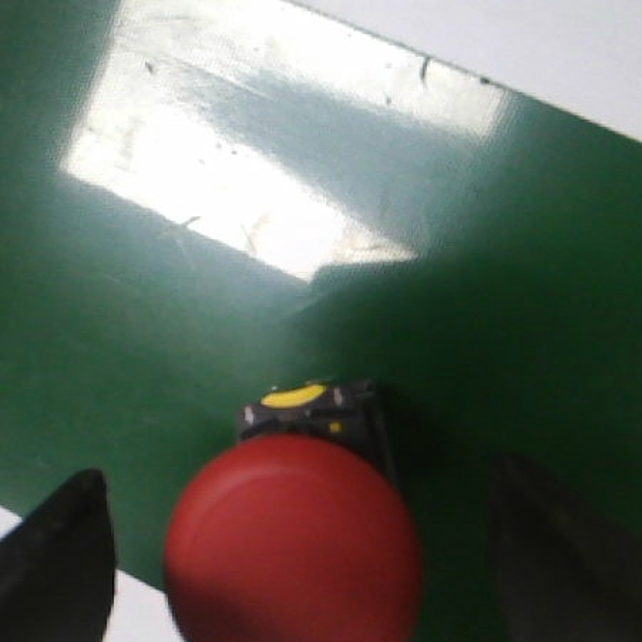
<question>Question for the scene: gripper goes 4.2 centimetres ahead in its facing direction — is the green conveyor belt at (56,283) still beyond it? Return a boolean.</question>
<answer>True</answer>
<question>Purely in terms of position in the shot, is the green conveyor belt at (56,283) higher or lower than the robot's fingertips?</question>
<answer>Higher</answer>
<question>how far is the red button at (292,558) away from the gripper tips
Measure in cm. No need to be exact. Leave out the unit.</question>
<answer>1</answer>
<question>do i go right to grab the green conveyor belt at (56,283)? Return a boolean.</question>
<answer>False</answer>
